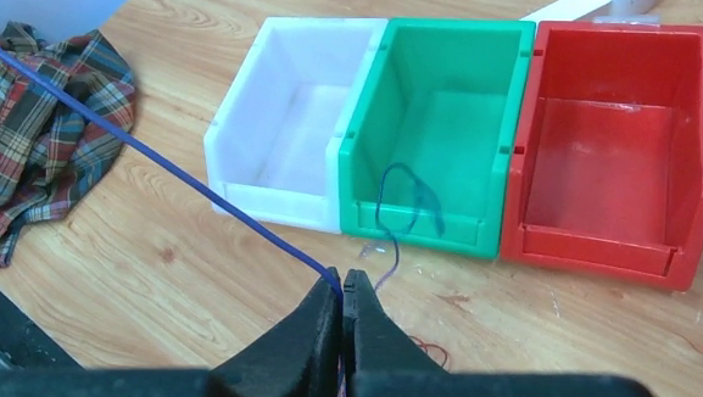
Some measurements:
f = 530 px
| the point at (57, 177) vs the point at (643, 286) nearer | point at (643, 286) |
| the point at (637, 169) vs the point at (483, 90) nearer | point at (637, 169) |
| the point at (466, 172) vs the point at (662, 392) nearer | point at (662, 392) |
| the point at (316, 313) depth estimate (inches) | 4.2 |
